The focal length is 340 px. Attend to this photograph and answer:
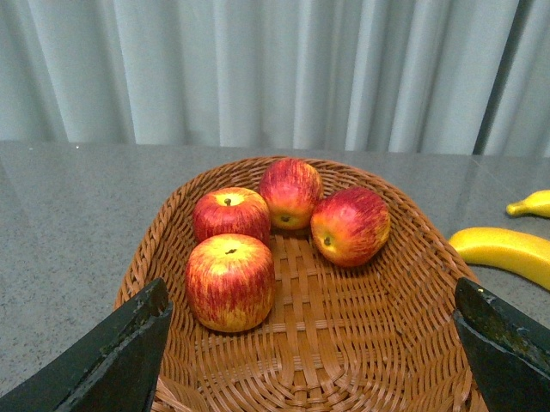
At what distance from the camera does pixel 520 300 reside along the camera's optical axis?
0.314 m

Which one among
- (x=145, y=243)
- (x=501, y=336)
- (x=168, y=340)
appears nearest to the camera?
(x=501, y=336)

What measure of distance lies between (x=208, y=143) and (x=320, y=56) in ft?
0.911

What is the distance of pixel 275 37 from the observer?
0.596m

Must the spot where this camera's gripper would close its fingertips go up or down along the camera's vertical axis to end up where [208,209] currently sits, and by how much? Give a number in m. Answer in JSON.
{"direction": "up", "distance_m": 0.022}

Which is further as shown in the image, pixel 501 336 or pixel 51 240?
pixel 51 240

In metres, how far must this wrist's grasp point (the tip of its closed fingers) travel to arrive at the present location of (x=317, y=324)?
0.181

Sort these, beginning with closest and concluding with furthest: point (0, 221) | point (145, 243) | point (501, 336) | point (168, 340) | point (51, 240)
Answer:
point (501, 336) → point (168, 340) → point (145, 243) → point (51, 240) → point (0, 221)

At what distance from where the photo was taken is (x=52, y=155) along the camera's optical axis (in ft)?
1.975

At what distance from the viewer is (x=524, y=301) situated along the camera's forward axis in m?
0.313

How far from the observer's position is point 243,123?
0.642m

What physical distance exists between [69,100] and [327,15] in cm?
48.2

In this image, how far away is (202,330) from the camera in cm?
25.9

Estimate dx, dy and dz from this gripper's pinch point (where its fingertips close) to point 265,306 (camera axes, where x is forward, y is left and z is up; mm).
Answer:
(149, 15, -49)

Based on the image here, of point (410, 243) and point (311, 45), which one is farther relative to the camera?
point (311, 45)

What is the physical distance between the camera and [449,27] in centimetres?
57.7

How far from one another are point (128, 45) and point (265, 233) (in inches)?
17.94

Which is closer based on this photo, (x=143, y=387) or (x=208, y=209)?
(x=143, y=387)

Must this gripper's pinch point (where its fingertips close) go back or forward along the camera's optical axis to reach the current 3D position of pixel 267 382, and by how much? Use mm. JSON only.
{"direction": "forward", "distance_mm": 124}

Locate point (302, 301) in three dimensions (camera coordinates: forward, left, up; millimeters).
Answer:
(290, -24, -77)

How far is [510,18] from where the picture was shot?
534 mm

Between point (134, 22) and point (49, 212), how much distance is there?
0.334m

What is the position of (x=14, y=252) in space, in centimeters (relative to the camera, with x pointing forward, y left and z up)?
(36.0, 27.7, -4.4)

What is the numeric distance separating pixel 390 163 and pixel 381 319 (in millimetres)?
390

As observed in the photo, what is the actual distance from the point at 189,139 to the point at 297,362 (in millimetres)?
571

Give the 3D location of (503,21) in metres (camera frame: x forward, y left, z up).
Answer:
(0.534, -0.359, 0.299)

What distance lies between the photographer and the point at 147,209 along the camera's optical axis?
441 millimetres
